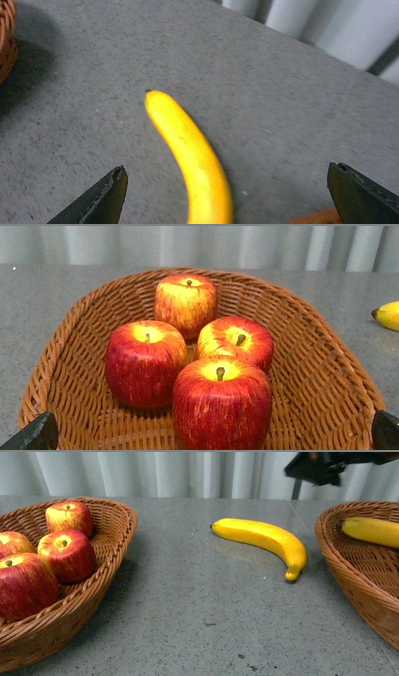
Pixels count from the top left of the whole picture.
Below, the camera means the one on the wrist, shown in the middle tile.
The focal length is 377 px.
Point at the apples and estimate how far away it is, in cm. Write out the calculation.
Location: (220, 408)
Edge pixels: (172, 410), (271, 410)
Size in pixels = 271 - 172 = 99 px
Actual size ≈ 6.4 cm
Depth = focal length · actual size / size in pixels = 377 · 6.4 / 99 = 24.4 cm
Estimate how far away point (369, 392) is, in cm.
25.0
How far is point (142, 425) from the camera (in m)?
0.299
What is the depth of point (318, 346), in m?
0.326
